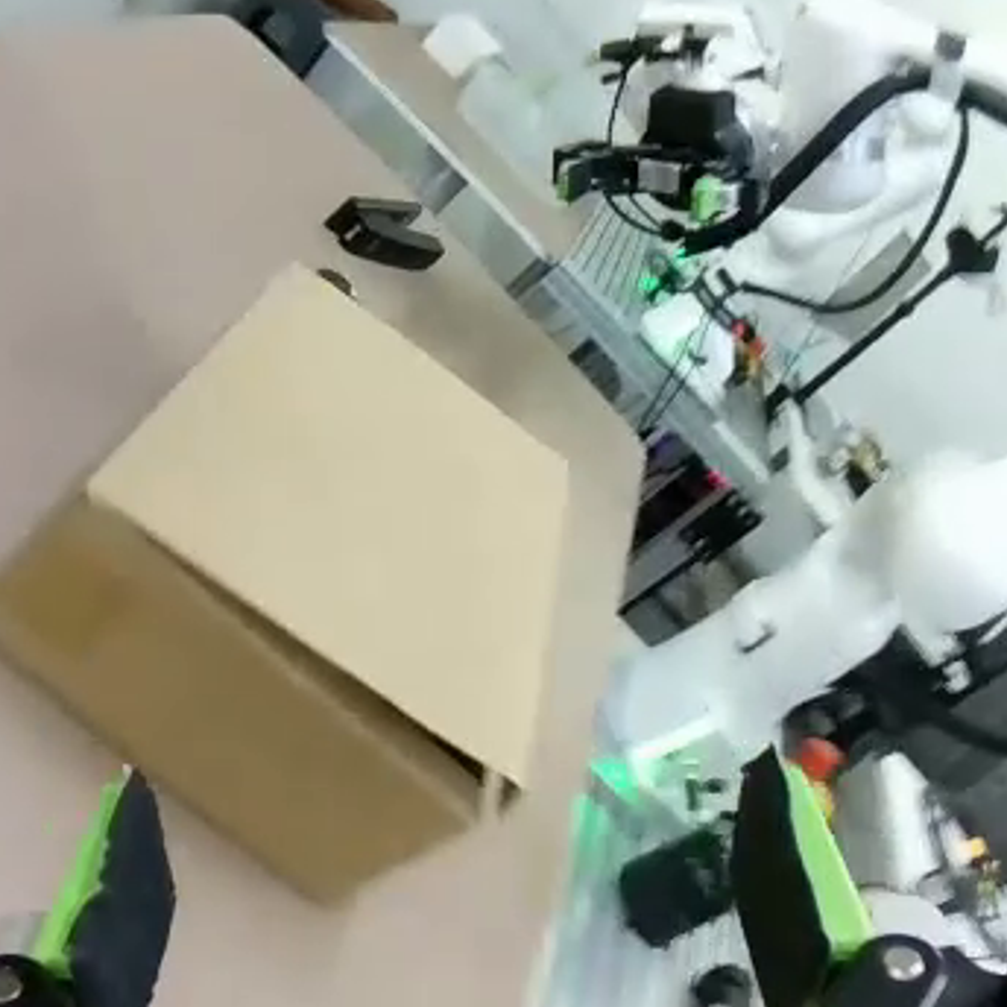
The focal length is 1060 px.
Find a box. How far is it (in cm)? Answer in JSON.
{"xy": [326, 610], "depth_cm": 36.0}
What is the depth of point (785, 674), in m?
0.85
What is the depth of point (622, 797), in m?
0.88
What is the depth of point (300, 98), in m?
0.94
